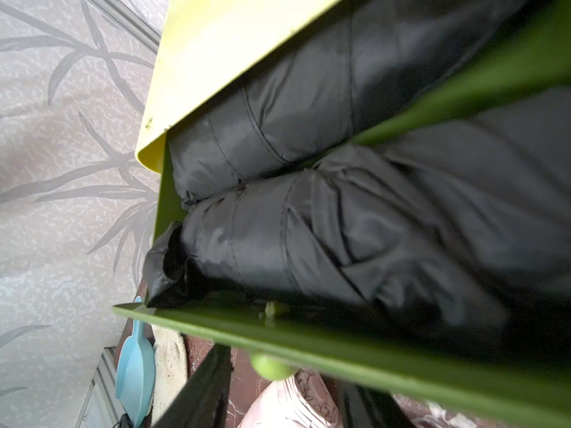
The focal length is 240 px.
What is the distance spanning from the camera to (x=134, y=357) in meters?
0.488

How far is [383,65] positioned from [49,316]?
76.9 centimetres

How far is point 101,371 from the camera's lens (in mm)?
583

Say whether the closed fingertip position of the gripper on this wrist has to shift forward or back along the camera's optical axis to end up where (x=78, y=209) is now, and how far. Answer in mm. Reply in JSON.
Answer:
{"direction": "forward", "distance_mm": 453}

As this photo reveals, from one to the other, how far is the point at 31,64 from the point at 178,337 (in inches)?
22.75

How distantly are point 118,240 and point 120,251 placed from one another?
0.094ft

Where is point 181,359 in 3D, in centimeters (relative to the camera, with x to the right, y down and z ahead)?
(-17.4, 22.7, 39.9)

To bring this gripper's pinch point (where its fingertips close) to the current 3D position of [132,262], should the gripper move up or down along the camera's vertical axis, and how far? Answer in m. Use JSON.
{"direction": "down", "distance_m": 0.070}

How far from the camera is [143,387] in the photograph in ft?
1.357

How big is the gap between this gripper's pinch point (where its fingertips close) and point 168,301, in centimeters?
5.4

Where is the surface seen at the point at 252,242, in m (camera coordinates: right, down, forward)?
(-0.011, 0.008, 0.076)

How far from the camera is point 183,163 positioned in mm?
138

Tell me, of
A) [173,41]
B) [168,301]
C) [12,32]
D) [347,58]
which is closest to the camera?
[347,58]

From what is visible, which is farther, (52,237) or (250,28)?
(52,237)

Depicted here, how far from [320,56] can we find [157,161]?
12.5 cm

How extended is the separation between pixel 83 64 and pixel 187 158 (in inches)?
24.46

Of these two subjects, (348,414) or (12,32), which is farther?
(12,32)

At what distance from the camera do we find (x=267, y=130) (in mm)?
95

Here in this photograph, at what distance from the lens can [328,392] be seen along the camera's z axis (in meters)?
0.237

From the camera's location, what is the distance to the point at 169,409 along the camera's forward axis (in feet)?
0.206

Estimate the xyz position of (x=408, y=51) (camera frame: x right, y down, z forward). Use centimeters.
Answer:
(3.3, -4.1, 6.6)

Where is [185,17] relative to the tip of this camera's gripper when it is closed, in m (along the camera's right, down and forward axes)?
(-0.059, -0.161, 0.049)

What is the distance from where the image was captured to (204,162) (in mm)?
127

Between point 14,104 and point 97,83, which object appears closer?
point 14,104

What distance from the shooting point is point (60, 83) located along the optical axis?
505mm

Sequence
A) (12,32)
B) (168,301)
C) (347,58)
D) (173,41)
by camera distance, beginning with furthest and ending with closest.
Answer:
(12,32) > (173,41) > (168,301) > (347,58)

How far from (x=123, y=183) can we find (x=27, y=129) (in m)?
0.190
